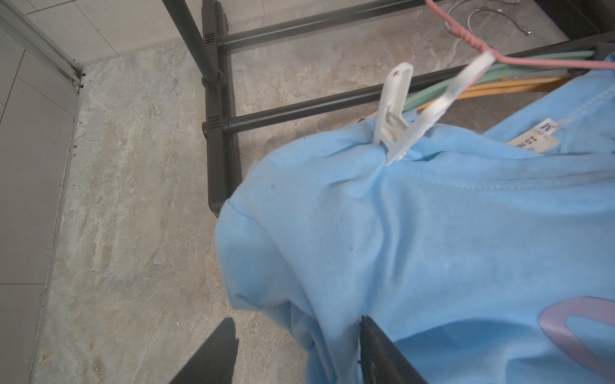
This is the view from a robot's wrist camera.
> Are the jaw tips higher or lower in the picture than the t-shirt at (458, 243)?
The jaw tips are lower in the picture.
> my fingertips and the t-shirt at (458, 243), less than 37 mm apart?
no
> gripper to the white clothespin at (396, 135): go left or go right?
Right, judging by the image.
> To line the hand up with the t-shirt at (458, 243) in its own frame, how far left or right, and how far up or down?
In the tool frame, pointing the fingers straight at the t-shirt at (458, 243) calls for a shift of 75 mm right and 25 mm up.
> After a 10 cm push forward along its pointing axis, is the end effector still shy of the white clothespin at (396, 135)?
no
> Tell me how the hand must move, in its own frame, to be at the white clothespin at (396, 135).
The gripper should go 53 mm right, 65 mm up and 59 mm forward.
